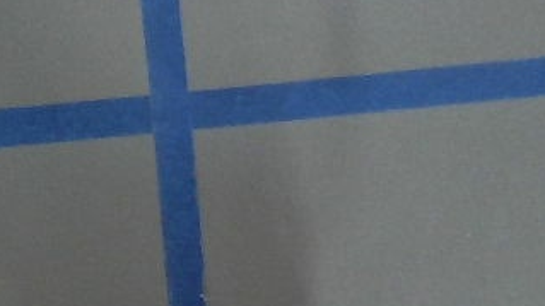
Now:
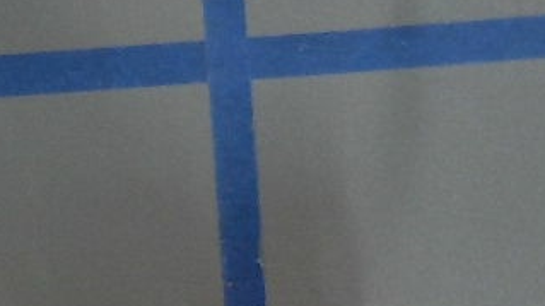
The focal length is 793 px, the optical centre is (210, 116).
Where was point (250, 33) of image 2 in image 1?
[191, 87]
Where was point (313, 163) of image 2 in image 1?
[251, 205]
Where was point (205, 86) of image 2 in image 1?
[151, 137]
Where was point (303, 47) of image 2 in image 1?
[240, 99]
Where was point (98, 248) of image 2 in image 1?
[55, 288]
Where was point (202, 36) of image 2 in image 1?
[147, 91]
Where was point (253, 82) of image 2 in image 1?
[194, 132]
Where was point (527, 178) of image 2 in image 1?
[446, 215]
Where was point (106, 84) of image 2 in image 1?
[60, 137]
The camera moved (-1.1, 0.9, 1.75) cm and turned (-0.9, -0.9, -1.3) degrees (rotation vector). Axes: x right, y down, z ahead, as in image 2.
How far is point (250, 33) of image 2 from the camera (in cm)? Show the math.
Same point in image 1: (191, 87)
Lens distortion: small
With the camera's turn undone = (191, 87) rotated by (0.9, 0.9, 1.3) degrees = (204, 74)
Shift in x = 204 - 250 = -46 px
Pixels from centre = 204 - 210 = -6 px
Depth = (focal length * move right - pixels from centre * move ahead) / shift = (793 * (-1.1) - (-6) * 1.75) / (-46) = (-872.3 - (-10.5)) / (-46) = -861.8 / (-46) = 18.7 cm
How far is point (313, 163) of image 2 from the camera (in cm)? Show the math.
Same point in image 1: (251, 205)
Lens distortion: small
With the camera's turn undone = (251, 205) rotated by (0.9, 0.9, 1.3) degrees = (262, 194)
Shift in x = 262 - 313 = -51 px
Pixels from centre = 262 - 210 = 52 px
Depth = (focal length * move right - pixels from centre * move ahead) / shift = (793 * (-1.1) - 52 * 1.75) / (-51) = (-872.3 - 91) / (-51) = -963.3 / (-51) = 18.9 cm
